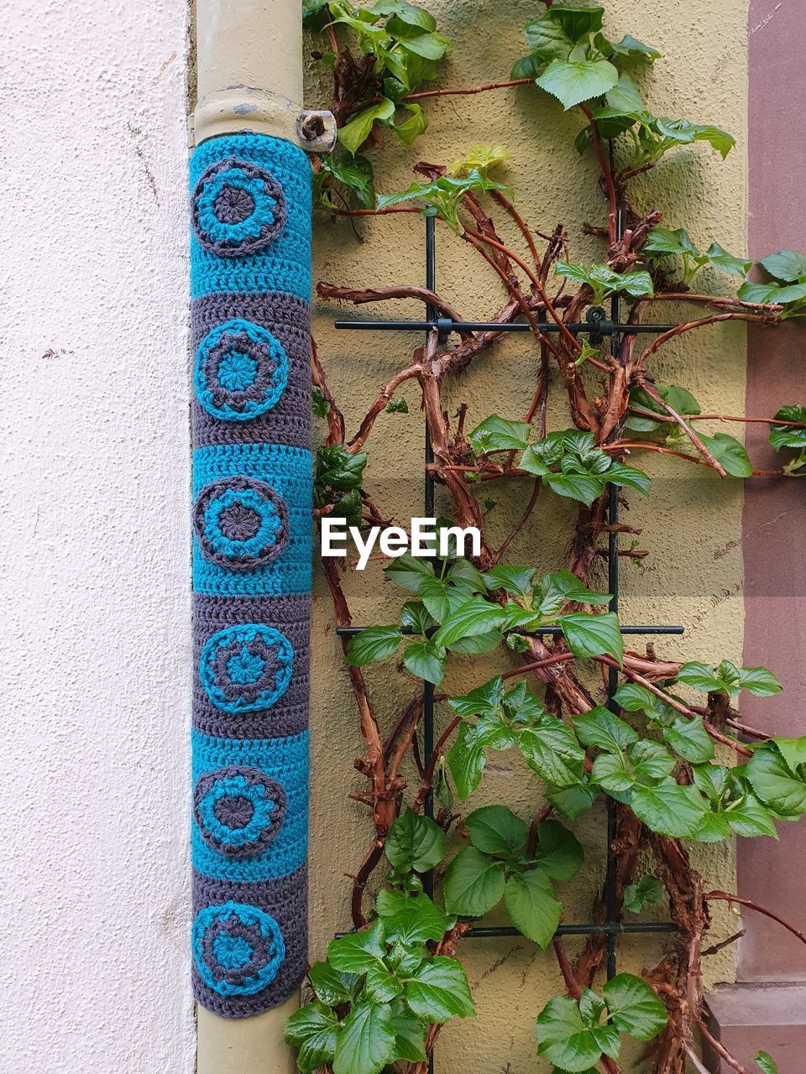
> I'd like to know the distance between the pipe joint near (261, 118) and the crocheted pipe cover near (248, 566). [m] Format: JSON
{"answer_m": 0.395}
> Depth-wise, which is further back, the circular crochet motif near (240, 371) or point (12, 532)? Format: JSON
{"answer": "point (12, 532)"}
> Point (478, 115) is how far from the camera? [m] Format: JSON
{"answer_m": 0.817}
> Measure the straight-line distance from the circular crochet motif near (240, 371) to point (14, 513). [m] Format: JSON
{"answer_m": 0.310}
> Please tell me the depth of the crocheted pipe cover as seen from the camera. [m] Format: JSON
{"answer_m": 0.677}
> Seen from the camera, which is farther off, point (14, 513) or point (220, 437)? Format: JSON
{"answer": "point (14, 513)"}
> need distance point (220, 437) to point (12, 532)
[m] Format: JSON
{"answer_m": 0.277}
